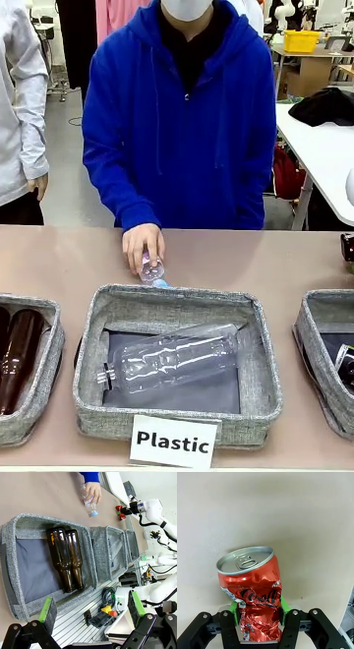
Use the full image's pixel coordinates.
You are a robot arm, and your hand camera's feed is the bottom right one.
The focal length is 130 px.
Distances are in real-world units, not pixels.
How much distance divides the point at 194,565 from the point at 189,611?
70 mm

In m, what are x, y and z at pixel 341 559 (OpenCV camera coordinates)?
(0.099, -0.002, 0.153)

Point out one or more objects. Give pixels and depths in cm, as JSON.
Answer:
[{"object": "red can", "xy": [252, 590], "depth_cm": 10.8}]

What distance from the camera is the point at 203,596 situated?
0.14 m

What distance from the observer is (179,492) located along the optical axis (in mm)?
102

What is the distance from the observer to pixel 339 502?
129mm

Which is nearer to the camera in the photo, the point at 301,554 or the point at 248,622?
the point at 248,622

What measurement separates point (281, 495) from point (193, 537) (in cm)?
9.7

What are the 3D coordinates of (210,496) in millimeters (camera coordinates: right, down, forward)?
(-52, -61, 109)

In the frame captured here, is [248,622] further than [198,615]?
Yes

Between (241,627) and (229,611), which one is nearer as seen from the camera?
(229,611)

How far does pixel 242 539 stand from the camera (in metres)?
0.13

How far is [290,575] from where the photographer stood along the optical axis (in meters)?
0.15

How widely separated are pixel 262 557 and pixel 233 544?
0.04 m

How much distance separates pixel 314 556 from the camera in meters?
0.15

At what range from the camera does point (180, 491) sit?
101 millimetres

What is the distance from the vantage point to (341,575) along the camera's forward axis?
0.16 m

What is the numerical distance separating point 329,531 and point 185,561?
0.530 feet
